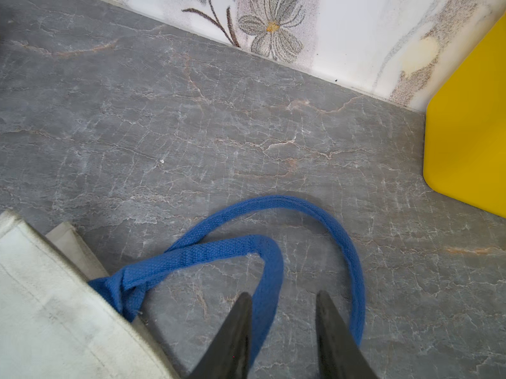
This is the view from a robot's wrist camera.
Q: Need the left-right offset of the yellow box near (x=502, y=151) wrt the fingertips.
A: Right by 18.8 centimeters
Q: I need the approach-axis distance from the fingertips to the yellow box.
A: Approximately 11.4 centimeters
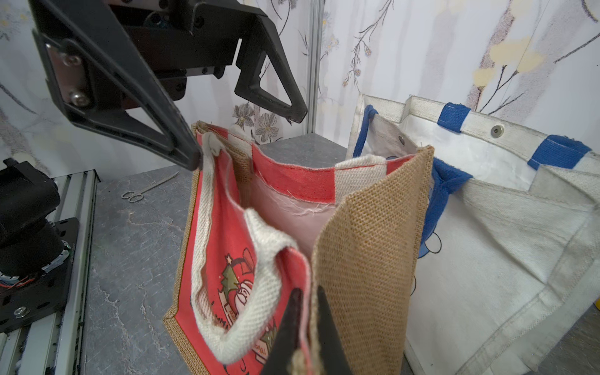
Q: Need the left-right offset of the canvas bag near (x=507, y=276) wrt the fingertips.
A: Right by 15.6 centimeters
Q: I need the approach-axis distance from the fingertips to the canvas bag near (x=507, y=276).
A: Approximately 5.5 centimeters
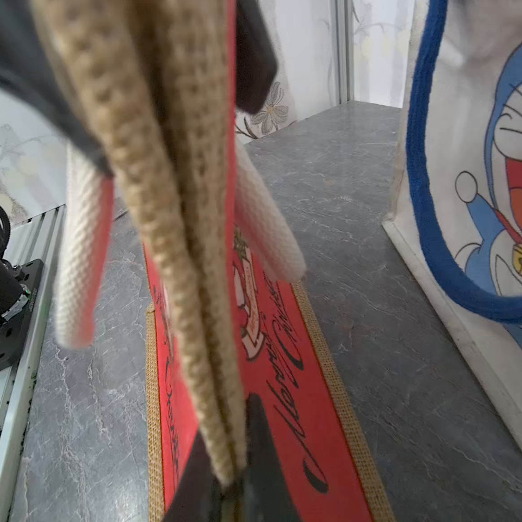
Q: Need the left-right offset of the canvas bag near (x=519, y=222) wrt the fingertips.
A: Right by 16.9 centimeters
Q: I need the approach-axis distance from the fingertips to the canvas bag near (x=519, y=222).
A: Approximately 10.3 centimeters
